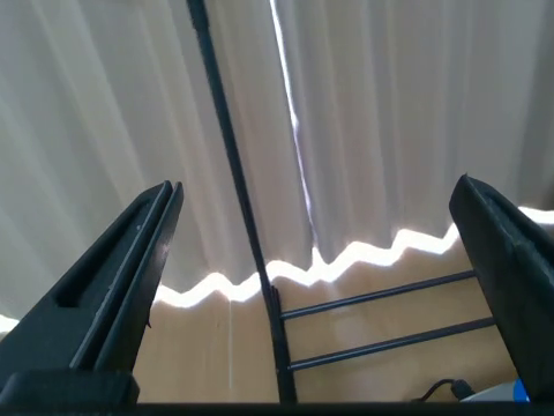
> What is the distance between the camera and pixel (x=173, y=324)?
~1.148 meters
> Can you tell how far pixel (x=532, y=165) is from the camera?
~1.135 meters
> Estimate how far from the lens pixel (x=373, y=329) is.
~1.006 meters
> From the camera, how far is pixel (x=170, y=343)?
~1.088 meters
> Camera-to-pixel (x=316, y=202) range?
~1.101 meters
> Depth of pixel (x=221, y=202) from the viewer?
~1.045 meters
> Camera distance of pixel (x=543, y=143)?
~1.101 meters
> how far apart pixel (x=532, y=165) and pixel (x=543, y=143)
~0.072 meters
